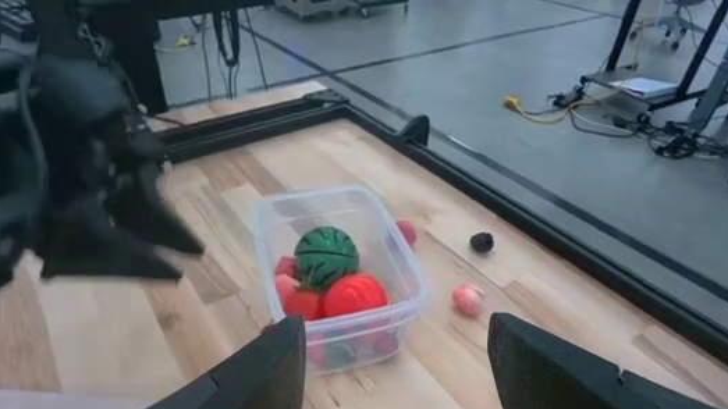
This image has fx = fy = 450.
the pink berry at x=467, y=298 separation from fingertips (cm): 34
